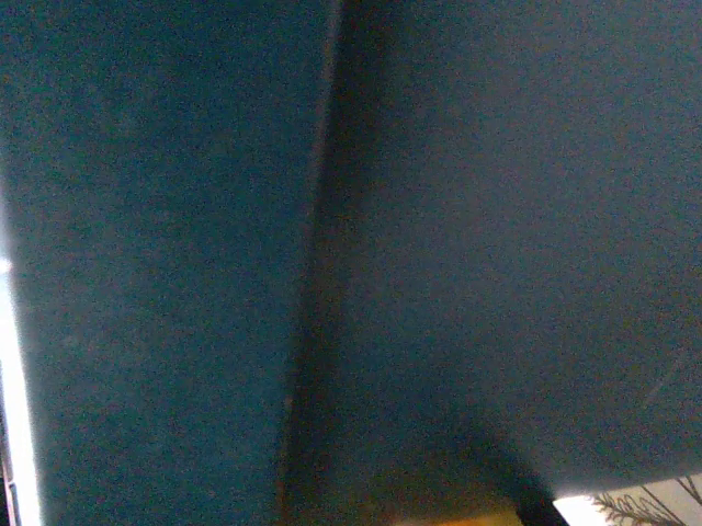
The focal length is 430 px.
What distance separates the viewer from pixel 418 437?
40 mm

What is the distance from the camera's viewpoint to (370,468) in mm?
41

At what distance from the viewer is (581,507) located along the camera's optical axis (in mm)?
80

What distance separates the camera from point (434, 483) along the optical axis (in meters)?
0.04

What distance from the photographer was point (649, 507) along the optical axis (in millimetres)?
70

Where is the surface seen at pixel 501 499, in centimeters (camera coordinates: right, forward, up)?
(1.8, 5.1, -2.8)

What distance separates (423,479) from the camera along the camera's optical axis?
4.4 cm

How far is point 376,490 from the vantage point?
0.04 m

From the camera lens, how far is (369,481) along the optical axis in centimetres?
4.3

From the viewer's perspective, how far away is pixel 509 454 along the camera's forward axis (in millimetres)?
45
